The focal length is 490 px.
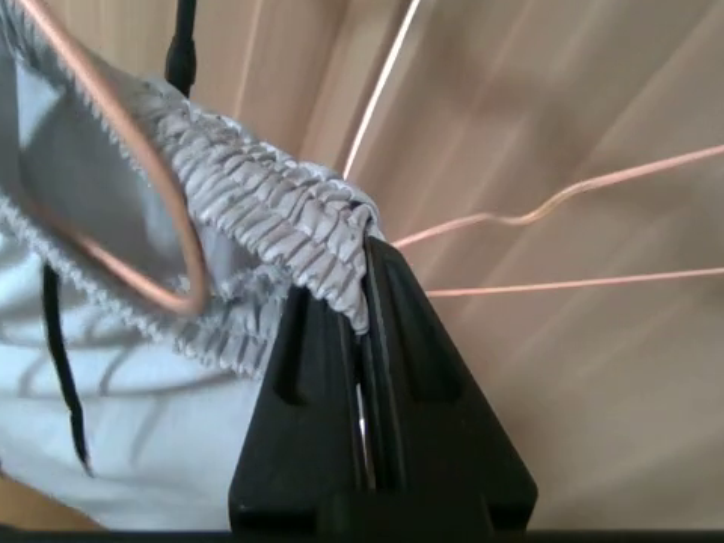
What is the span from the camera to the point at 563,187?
0.581m

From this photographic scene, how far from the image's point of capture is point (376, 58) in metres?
0.579

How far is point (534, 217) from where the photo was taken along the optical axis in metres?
0.620

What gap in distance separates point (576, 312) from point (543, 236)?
0.127 meters

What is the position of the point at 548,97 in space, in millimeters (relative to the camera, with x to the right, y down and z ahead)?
(193, -182, 526)

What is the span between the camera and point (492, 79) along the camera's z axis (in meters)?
0.539

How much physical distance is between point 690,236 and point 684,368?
202 mm

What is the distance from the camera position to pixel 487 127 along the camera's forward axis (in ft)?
1.885

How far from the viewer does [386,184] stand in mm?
686

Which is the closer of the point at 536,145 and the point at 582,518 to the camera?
the point at 536,145

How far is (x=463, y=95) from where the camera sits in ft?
1.850

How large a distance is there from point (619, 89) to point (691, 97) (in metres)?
0.060

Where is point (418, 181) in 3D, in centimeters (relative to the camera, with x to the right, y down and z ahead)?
(7.3, -12.0, 66.0)

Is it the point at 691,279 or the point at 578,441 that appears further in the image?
the point at 578,441

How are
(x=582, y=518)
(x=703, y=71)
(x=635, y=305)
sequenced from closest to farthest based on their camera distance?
1. (x=703, y=71)
2. (x=635, y=305)
3. (x=582, y=518)

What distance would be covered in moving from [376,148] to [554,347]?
0.386 meters

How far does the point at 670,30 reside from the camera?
1.474 ft

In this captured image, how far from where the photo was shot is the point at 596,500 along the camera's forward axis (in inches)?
35.60

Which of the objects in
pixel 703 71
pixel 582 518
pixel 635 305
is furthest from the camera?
pixel 582 518

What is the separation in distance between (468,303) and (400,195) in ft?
0.658

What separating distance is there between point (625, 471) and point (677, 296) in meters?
0.382

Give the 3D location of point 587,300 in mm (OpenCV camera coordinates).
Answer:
(291, 38, 660)
